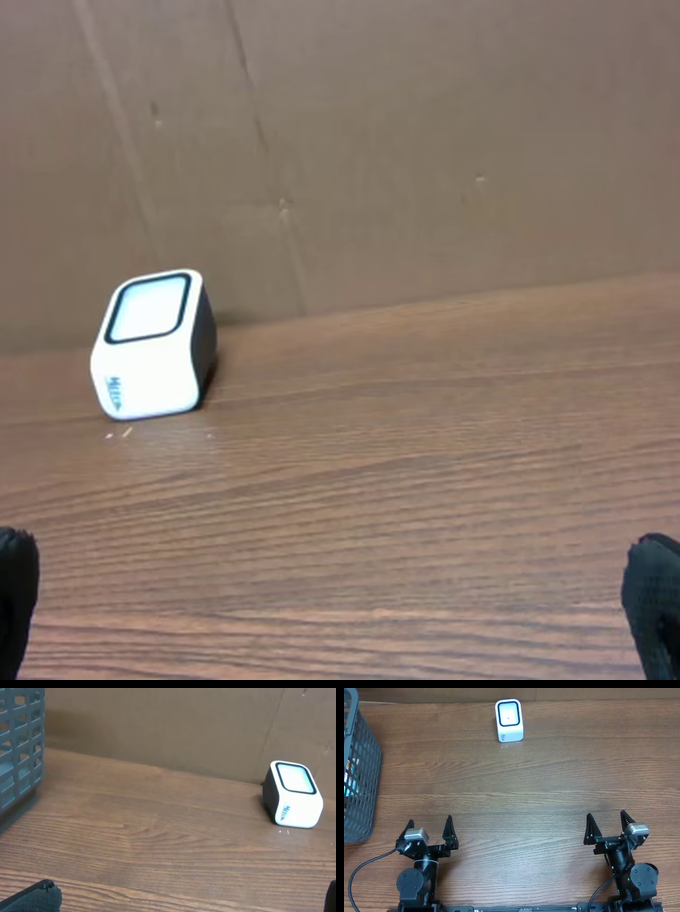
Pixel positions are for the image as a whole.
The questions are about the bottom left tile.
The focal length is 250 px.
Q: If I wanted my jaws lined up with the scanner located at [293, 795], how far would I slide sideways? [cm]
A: 19.1 right
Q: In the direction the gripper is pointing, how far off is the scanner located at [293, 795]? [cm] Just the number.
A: 35.2
